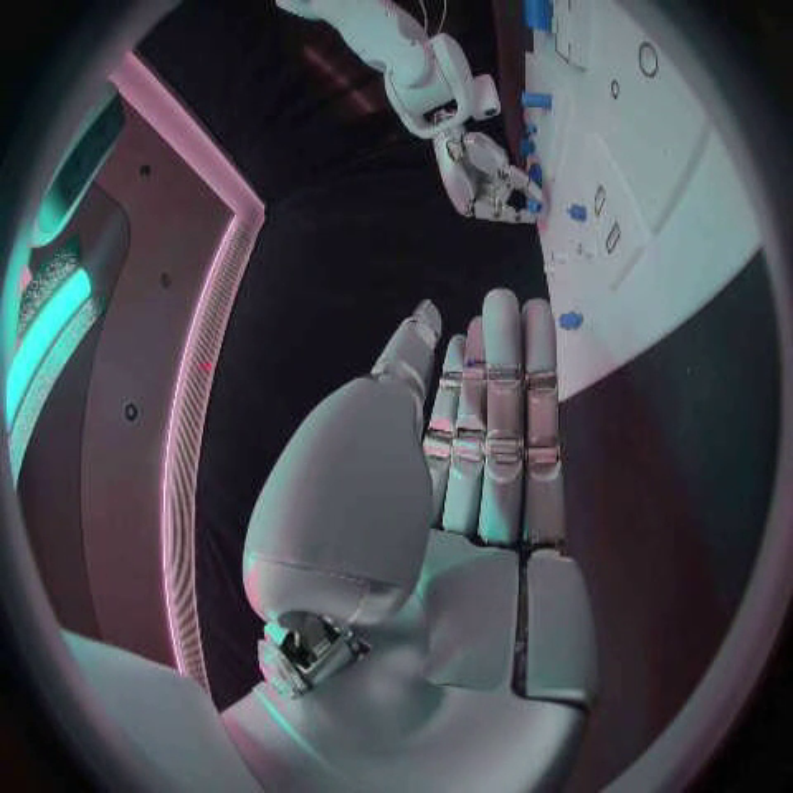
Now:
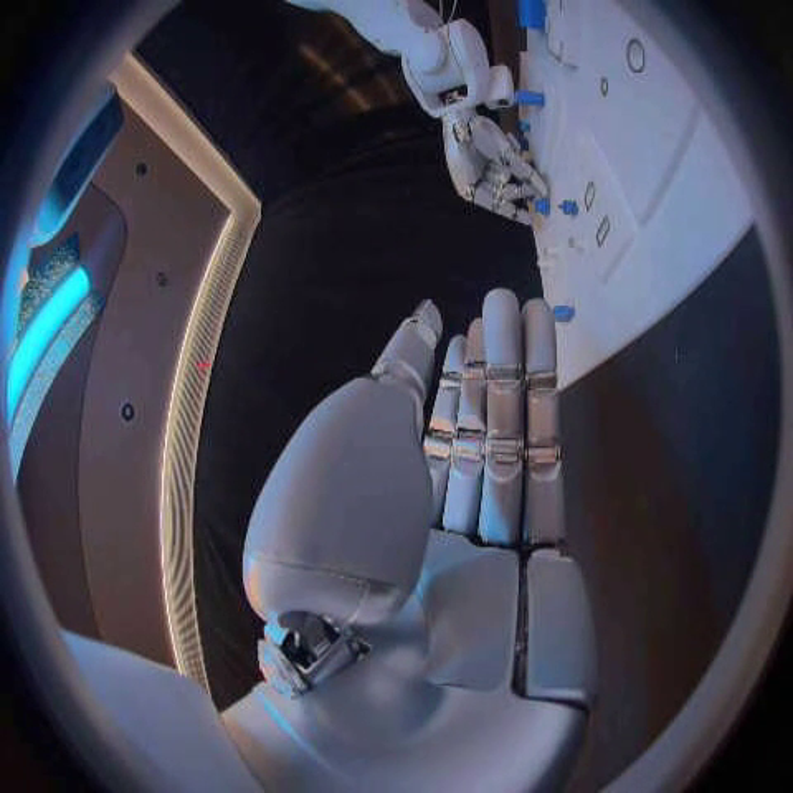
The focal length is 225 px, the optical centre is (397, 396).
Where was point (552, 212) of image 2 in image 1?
[560, 216]
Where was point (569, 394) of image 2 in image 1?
[574, 401]
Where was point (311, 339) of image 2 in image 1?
[314, 342]
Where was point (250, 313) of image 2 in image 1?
[253, 314]
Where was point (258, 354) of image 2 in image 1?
[261, 356]
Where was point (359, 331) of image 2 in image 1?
[362, 334]
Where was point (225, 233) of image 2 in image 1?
[228, 235]
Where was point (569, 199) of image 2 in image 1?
[577, 203]
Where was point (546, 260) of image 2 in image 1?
[553, 266]
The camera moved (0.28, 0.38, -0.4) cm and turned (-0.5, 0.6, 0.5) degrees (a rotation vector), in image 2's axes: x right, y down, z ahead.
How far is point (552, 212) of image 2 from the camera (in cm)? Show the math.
In image 1: (560, 216)
Lens distortion: too large to triangulate
Estimated depth ≈ 21.5 cm
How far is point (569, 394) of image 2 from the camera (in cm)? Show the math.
In image 1: (574, 401)
Lens distortion: too large to triangulate
Estimated depth ≈ 21.1 cm
